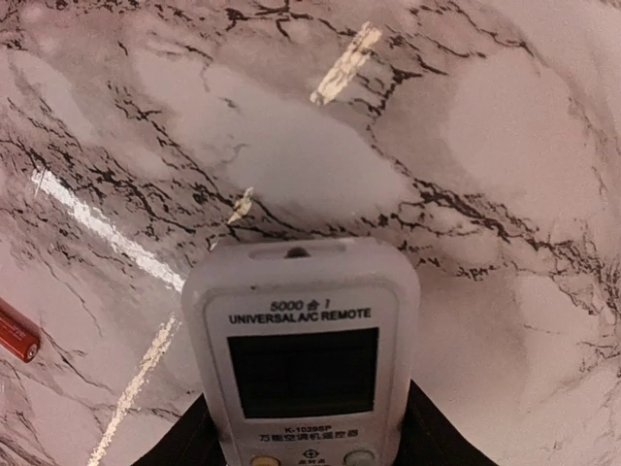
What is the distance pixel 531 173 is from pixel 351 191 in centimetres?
5.2

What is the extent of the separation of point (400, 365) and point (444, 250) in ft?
0.107

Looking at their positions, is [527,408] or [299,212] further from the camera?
[527,408]

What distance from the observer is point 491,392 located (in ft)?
0.319

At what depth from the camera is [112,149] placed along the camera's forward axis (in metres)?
0.074

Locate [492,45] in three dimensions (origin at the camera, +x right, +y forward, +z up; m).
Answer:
(0.049, 0.068, 0.048)

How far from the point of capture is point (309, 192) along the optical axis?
0.256 feet

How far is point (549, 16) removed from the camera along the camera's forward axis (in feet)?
0.211

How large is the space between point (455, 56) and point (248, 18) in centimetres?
5.1

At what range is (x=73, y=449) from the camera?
10.7 cm

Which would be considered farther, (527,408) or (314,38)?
(527,408)

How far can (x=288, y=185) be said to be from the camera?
78mm

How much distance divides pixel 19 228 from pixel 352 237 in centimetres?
10.1

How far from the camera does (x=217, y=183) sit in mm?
77

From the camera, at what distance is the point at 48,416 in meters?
0.101

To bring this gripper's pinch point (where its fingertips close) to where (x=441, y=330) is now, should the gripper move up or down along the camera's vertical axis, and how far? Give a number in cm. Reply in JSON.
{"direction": "up", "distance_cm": 2.2}

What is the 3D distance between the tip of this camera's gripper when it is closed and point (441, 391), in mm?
44

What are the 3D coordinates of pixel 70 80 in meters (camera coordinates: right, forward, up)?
(-0.063, 0.069, 0.040)

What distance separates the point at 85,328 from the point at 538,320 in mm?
147

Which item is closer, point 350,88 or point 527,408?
point 350,88

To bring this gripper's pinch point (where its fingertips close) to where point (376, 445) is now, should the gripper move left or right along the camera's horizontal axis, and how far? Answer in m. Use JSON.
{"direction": "right", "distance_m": 0.017}

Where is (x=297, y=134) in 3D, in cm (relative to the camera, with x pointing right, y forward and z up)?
(-0.1, 7.4, 2.2)

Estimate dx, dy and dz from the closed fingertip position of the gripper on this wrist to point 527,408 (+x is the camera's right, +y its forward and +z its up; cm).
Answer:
(8.9, 0.7, -2.1)

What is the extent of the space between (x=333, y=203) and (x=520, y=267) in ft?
0.197

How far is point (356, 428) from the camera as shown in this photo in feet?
0.234
